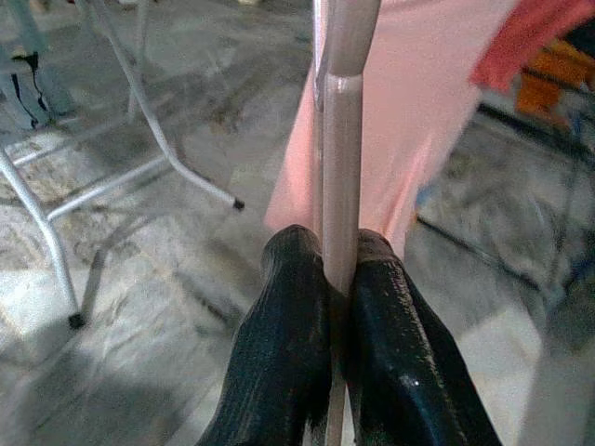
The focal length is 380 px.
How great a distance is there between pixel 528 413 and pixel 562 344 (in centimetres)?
23.5

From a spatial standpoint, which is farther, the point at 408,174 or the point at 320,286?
the point at 408,174

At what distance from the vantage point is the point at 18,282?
0.896 meters

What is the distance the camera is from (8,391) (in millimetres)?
764

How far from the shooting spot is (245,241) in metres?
1.053

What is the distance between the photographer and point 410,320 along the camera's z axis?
0.060 m

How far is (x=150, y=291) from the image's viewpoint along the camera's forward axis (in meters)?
0.922

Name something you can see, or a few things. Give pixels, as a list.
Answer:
- pink hanger (343, 139)

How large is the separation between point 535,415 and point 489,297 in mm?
294

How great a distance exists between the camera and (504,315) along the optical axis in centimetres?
100.2

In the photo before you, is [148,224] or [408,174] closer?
[408,174]

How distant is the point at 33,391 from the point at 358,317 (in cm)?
95.4

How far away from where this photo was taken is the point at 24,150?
1172mm

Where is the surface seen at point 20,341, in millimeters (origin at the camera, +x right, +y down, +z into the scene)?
(-608, 268, 819)

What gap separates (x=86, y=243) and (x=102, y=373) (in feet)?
1.160

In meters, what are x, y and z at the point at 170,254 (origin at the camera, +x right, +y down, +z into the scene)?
(-0.338, 0.093, 0.996)

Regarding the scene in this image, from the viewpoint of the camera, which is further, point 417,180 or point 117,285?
point 117,285

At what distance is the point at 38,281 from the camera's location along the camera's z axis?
0.905 meters
